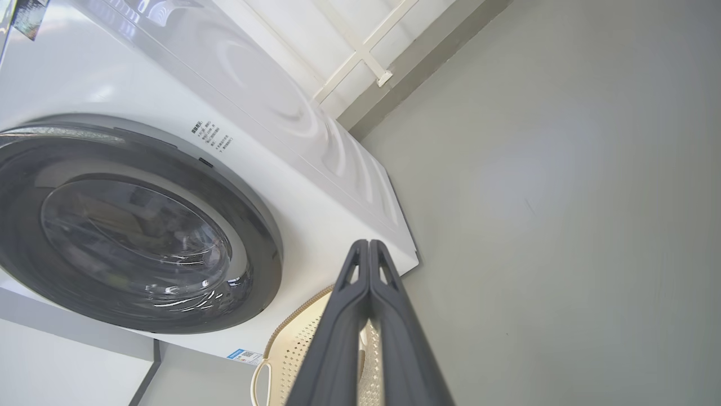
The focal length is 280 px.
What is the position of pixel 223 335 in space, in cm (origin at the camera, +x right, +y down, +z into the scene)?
(-32.1, 32.0, 64.5)

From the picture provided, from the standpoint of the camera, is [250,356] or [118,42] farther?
[250,356]

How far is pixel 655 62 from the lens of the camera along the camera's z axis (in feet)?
1.457

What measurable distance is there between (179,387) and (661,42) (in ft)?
5.992

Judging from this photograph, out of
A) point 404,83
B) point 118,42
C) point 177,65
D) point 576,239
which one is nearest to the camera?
point 118,42

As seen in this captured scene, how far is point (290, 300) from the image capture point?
1.950ft

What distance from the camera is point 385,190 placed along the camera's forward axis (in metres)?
0.671

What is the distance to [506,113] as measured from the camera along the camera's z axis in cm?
64.7

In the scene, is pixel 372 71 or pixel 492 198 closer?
pixel 492 198

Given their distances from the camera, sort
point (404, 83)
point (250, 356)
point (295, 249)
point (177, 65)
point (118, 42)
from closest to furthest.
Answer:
point (118, 42)
point (177, 65)
point (295, 249)
point (250, 356)
point (404, 83)

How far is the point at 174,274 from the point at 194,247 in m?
0.117

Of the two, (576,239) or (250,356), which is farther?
(250,356)

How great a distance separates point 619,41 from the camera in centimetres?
52.1

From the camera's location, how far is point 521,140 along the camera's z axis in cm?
57.1

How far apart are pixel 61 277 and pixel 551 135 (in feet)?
3.101

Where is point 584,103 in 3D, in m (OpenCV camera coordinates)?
(0.426, -0.183, 0.509)

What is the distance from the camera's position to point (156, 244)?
1.669ft

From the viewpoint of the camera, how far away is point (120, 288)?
0.526m

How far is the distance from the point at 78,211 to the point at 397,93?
901 mm

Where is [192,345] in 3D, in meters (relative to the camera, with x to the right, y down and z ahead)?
(-0.407, 0.356, 0.662)

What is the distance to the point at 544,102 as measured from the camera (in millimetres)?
580

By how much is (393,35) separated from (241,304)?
1.012 meters

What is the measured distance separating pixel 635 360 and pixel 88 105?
70.0cm
